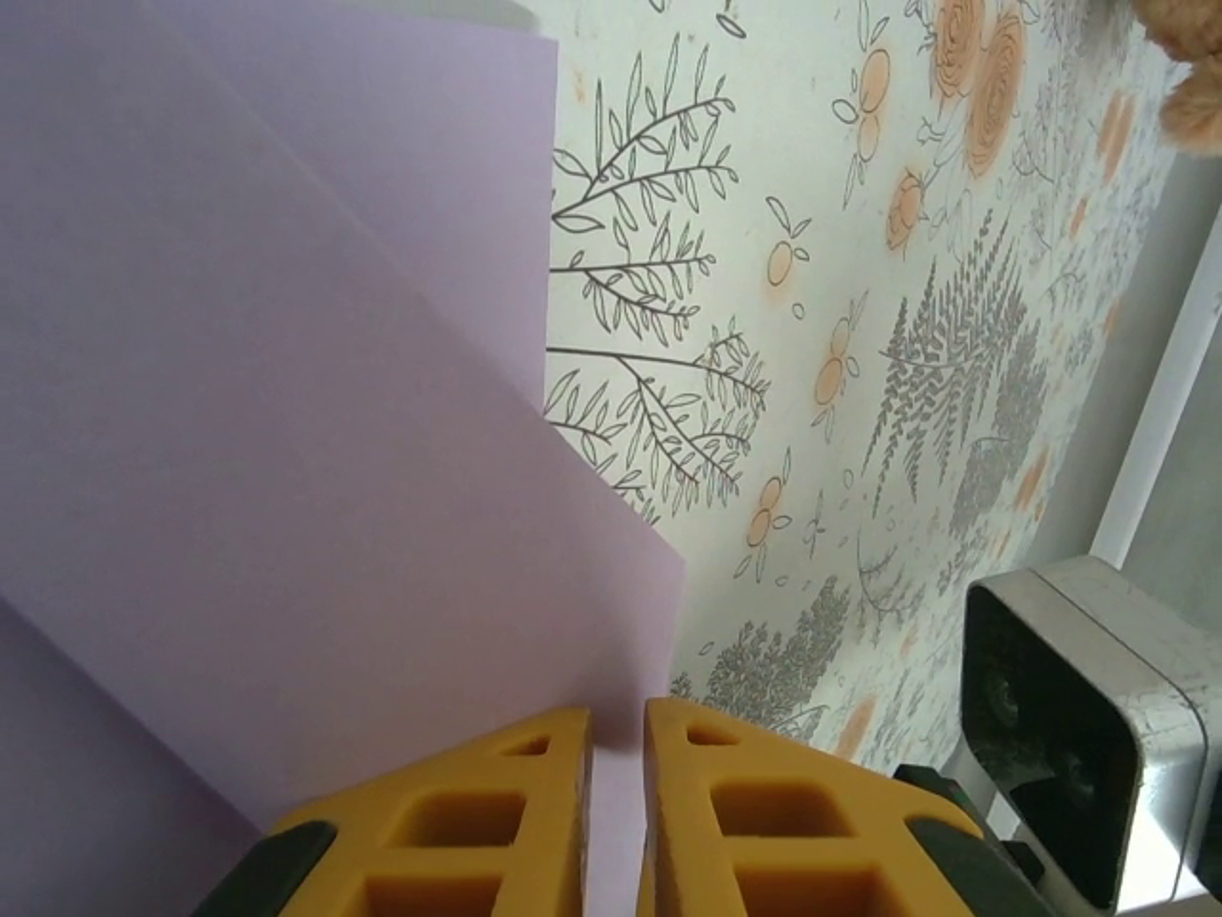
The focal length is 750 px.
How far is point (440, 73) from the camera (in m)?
0.071
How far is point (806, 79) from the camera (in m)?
0.123
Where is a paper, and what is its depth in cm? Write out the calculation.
Location: (294, 526)
Edge pixels: (51, 637), (412, 290)
Apparent span = sqrt((412 - 51)**2 + (637 - 290)**2) = 501 px
Physical span ~ 4.0 cm
Distance = focal length * physical span / apparent span = 750 * 4.0 / 501 = 6.0 cm
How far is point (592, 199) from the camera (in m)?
0.094
